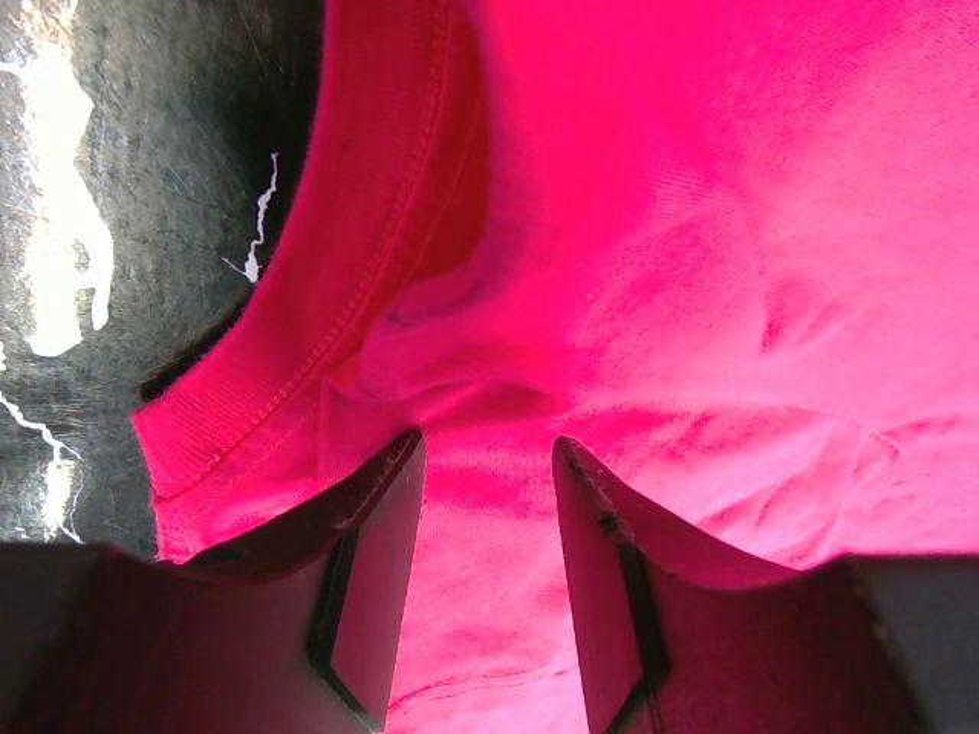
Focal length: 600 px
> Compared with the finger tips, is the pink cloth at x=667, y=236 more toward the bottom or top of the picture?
Top.
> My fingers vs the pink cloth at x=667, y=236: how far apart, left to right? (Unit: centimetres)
Right 4.2 cm.
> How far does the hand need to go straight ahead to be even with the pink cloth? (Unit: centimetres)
About 2.9 cm.
